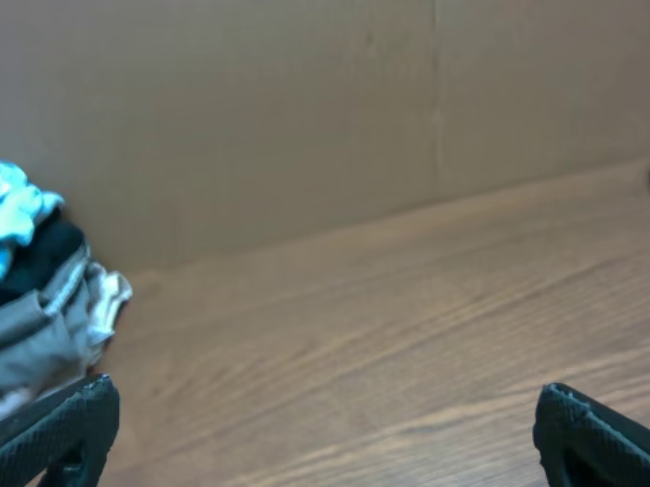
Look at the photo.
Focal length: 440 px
3D dist the point at (543, 167) to the point at (398, 221) (inches) = 12
estimated 3D distance, the point at (176, 413) to the point at (182, 267) (inches) = 11
which nearer the point at (176, 413) vs the point at (182, 267) = point at (176, 413)
the point at (543, 167) depth (inches) = 29
distance from camera to the point at (60, 414) (inches) = 3
measured depth of the point at (398, 221) (inches) = 26
